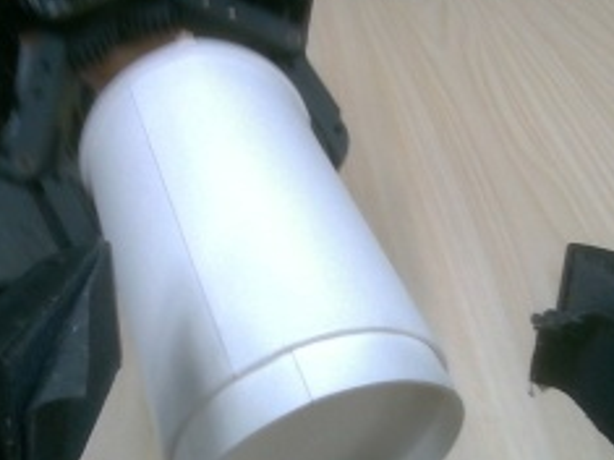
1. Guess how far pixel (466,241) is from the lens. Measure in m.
The camera is 0.299 m from pixel (466,241).
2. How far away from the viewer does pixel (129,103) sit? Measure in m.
That's 0.157 m.
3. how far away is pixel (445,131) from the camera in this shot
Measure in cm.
The depth is 35.1 cm.
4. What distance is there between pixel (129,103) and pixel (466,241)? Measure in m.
I'd say 0.198 m.
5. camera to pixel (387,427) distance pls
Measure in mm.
That's 111 mm.
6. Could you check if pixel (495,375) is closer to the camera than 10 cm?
No.
